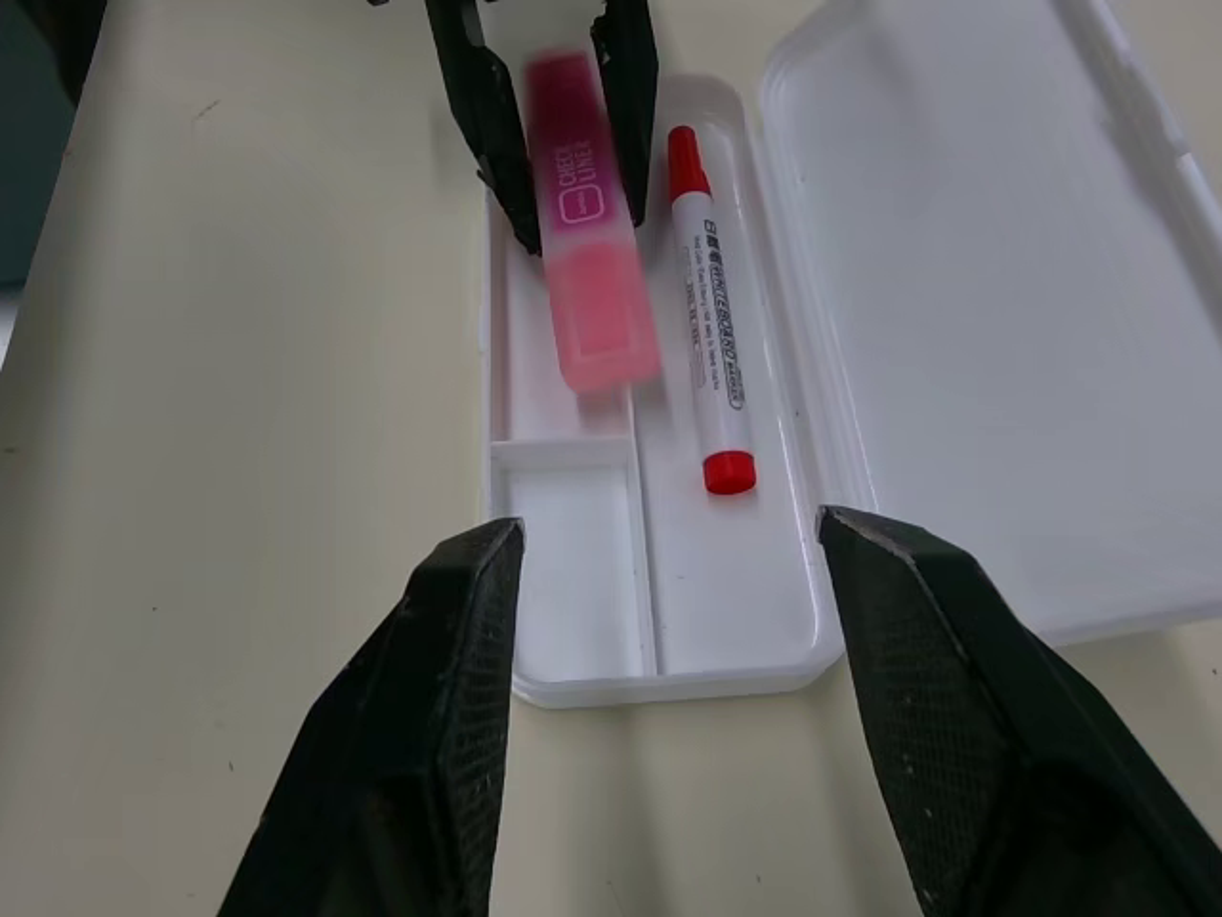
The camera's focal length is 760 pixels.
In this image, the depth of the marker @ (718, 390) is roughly 21.0 cm.
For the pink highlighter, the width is 2.5 cm.
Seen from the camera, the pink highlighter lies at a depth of 21.2 cm.
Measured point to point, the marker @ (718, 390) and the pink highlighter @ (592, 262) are 5.1 cm apart.
